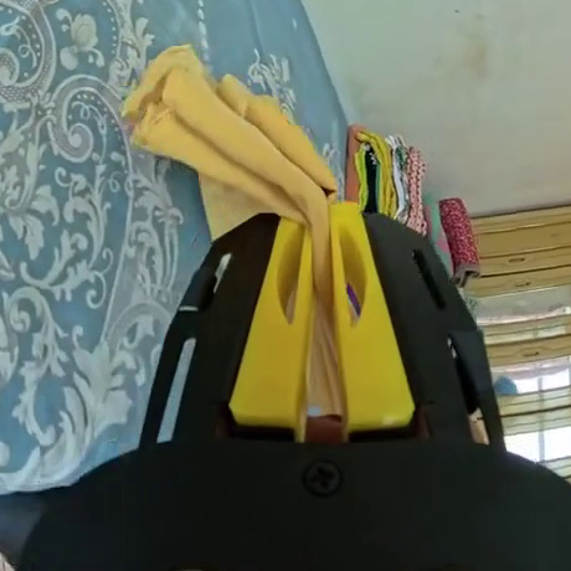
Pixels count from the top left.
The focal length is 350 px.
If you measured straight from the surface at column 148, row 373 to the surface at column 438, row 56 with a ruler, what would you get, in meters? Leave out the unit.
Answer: 1.77
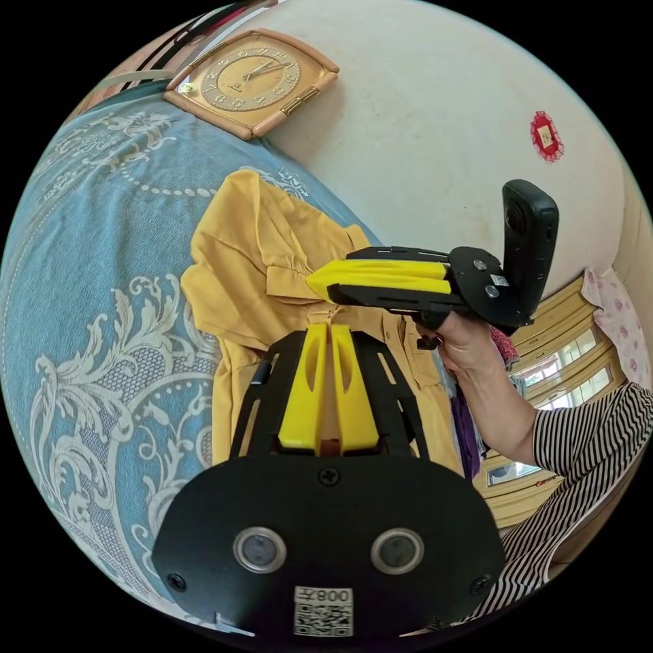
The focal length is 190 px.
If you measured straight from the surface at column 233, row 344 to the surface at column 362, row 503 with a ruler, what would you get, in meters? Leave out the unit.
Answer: 0.21
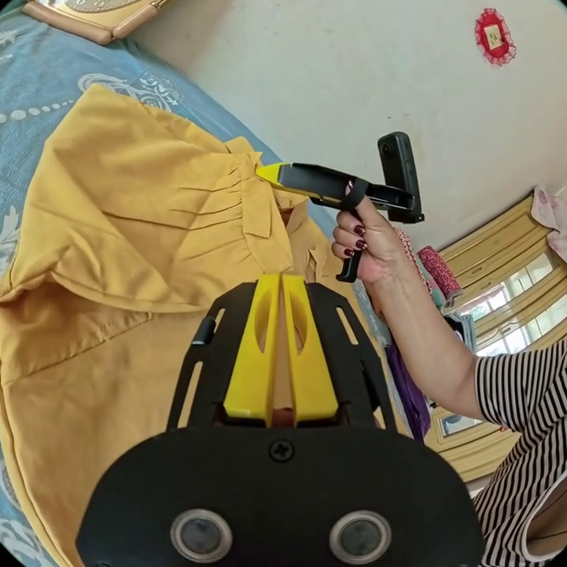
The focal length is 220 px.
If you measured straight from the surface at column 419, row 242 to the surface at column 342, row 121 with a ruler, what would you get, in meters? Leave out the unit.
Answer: 1.76
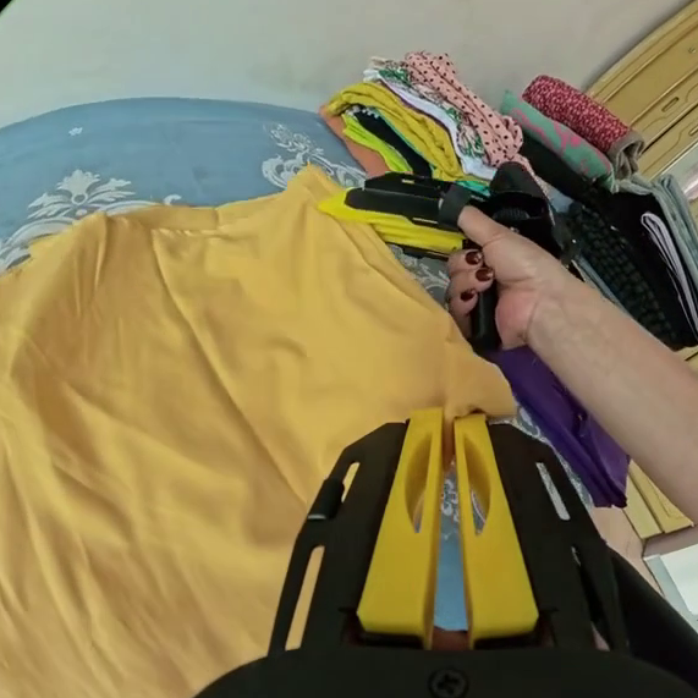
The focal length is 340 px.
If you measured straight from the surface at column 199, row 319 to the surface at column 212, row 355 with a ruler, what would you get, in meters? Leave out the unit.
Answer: 0.06
